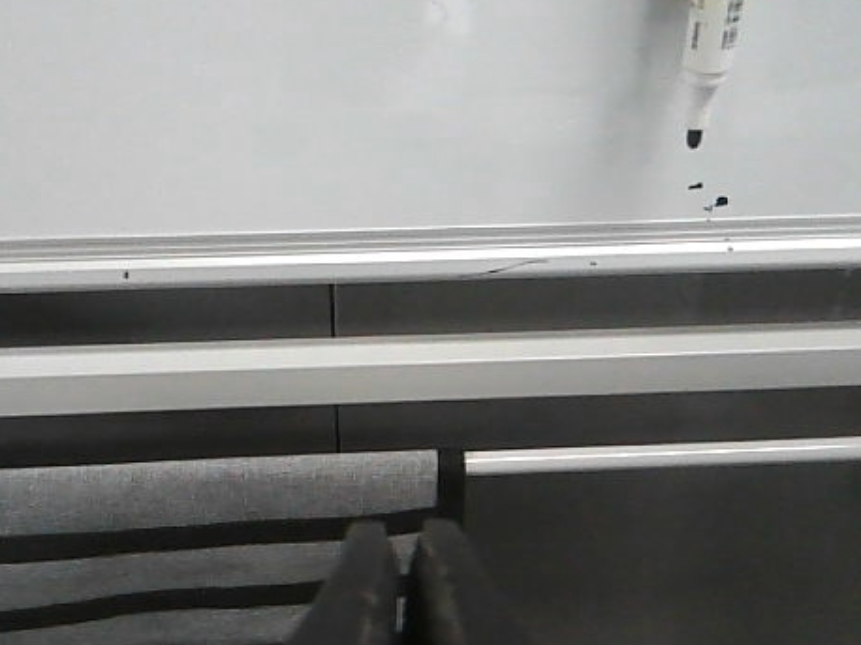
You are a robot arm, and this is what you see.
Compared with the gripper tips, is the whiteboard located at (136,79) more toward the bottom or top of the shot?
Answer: The whiteboard located at (136,79) is nearer the top of the shot than the gripper tips.
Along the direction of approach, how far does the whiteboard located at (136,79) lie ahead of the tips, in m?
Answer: 0.204 meters along the approach axis.
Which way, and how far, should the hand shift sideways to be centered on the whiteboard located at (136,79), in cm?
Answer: Something like 8.0 centimeters left.
